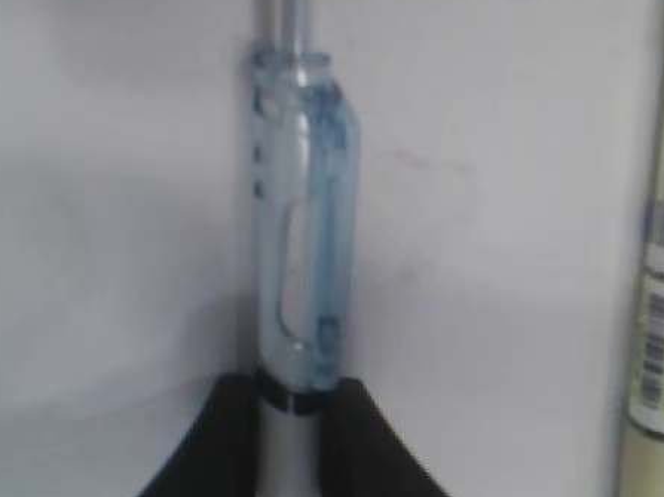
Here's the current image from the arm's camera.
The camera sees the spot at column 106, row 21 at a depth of 9 centimetres.
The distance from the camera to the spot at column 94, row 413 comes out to 11 centimetres.
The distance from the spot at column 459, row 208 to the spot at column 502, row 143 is 1 centimetre.
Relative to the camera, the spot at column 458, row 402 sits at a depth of 13 centimetres.
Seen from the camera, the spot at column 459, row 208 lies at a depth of 11 centimetres.
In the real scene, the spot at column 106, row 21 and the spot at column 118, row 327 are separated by 4 centimetres, point to point.
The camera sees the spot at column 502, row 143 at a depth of 11 centimetres.
